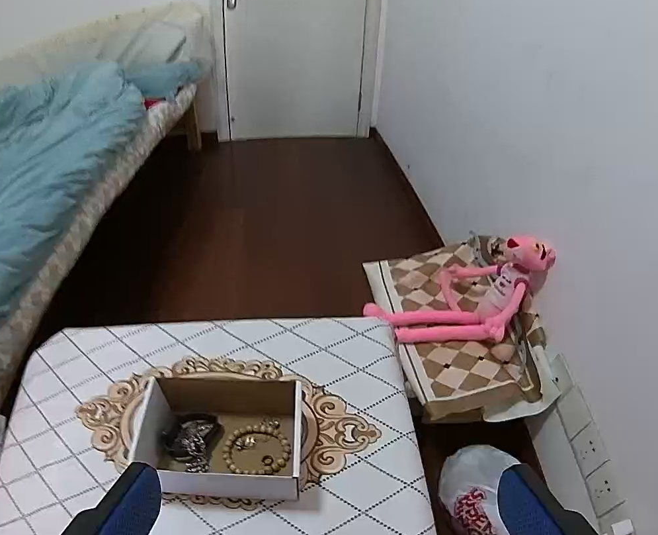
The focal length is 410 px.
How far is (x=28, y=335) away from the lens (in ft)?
2.107

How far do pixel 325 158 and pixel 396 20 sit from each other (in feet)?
2.931

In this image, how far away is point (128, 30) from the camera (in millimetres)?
1785

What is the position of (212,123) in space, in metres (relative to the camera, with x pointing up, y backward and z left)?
(0.919, -2.368, 0.706)

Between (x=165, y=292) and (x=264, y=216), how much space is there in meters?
0.579

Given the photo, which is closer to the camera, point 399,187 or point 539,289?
point 539,289

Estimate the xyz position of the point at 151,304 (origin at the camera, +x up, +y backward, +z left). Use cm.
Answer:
(-10.6, -129.3, 60.0)

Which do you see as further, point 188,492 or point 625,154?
point 625,154

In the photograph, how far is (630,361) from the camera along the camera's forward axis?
0.552 meters

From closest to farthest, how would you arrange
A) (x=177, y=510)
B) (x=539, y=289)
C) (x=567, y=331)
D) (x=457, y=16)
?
(x=177, y=510) < (x=567, y=331) < (x=539, y=289) < (x=457, y=16)

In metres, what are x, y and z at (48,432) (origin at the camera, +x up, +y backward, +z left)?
(-0.207, -0.436, 0.394)

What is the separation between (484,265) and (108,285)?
126.4 cm

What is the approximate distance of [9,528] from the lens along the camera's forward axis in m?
0.314

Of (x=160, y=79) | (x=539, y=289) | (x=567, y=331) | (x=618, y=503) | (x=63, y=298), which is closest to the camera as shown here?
(x=618, y=503)

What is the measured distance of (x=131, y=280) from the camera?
4.551 ft

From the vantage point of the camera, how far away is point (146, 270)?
1429 millimetres

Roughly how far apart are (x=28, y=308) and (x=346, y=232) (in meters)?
1.229

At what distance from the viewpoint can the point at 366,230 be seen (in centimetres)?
169.1

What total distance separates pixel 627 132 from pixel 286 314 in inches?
41.81

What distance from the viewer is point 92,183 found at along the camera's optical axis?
96.1cm

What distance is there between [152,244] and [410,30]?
4.875 ft

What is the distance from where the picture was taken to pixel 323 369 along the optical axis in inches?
21.69

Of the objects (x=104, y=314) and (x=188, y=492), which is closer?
(x=188, y=492)
